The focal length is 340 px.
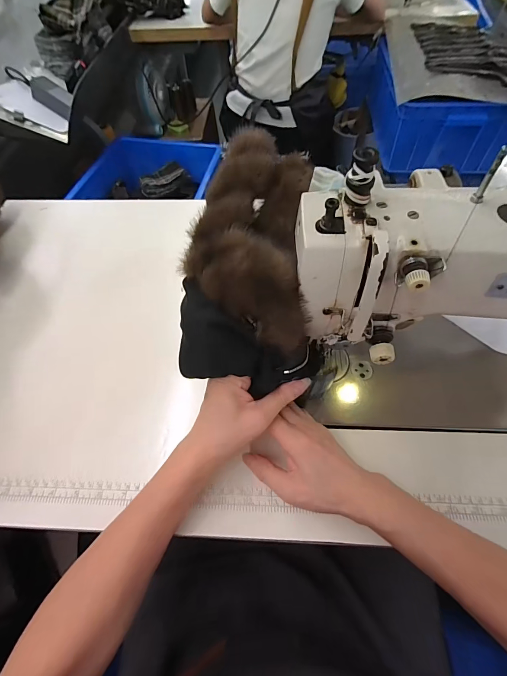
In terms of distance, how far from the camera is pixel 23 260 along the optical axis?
0.56m

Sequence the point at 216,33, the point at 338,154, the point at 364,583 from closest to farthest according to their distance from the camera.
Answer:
1. the point at 364,583
2. the point at 216,33
3. the point at 338,154

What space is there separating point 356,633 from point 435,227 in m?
0.44

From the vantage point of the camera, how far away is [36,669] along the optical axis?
24.2cm

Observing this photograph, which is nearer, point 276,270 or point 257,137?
point 276,270

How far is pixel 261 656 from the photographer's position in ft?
1.21

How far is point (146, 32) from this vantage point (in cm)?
118.0

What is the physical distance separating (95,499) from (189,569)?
0.16m

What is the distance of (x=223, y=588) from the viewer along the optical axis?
0.41 m

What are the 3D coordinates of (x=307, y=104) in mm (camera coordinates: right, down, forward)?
(172, -741, 1072)

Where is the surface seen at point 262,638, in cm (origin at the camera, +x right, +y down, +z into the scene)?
(1.0, 33.6, 37.9)

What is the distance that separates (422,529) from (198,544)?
28.5cm

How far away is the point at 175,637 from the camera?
381mm

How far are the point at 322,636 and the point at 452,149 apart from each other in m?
1.19

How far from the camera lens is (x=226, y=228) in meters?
0.29

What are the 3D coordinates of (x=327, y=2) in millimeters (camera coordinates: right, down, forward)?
(209, -943, 952)

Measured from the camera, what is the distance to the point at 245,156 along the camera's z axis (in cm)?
29.6

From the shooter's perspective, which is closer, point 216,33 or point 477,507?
point 477,507

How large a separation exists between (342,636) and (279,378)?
1.024 feet

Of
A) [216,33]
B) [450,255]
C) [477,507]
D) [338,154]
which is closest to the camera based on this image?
[450,255]

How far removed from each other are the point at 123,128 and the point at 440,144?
1.42m

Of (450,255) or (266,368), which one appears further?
(266,368)

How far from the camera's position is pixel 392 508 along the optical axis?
0.969 feet
